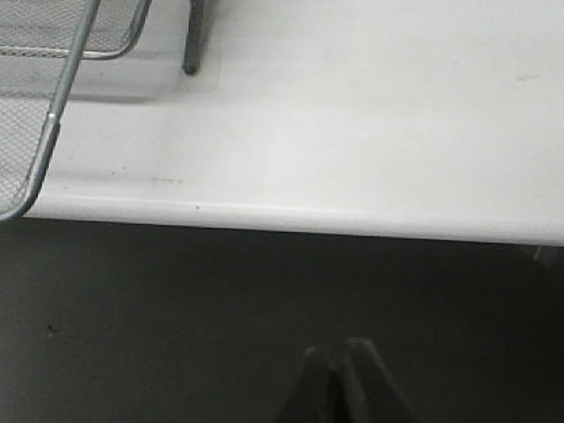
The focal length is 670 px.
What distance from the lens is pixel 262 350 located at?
113.6 centimetres

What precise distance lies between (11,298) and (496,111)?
1.022 metres

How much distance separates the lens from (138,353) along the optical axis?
1.158 metres

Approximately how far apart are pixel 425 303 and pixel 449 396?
0.532 feet

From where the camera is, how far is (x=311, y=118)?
468 millimetres

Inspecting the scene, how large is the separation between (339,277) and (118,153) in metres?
0.761

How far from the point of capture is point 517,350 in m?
1.090

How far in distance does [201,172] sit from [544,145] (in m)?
0.233

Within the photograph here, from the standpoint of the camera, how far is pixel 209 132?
0.468 metres

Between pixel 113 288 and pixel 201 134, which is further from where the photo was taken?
pixel 113 288

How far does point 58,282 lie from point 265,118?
0.877 meters

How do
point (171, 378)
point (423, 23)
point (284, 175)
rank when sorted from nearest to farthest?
point (284, 175), point (423, 23), point (171, 378)

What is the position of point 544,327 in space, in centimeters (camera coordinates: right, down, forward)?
(44.3, 19.6, 110.3)

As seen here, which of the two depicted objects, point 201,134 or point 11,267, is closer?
point 201,134

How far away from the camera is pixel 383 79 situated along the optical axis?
1.577 feet

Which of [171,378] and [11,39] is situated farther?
[171,378]

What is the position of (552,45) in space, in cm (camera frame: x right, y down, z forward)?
(20.0, -12.3, 48.4)

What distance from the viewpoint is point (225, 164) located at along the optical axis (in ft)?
1.491

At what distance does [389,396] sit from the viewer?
91 millimetres

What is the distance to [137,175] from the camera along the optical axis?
1.494ft

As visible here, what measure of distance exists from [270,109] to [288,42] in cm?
6.2

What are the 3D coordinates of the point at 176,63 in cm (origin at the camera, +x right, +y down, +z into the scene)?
(-7.7, -10.9, 50.0)

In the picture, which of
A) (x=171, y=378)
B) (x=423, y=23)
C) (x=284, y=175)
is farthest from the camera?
(x=171, y=378)
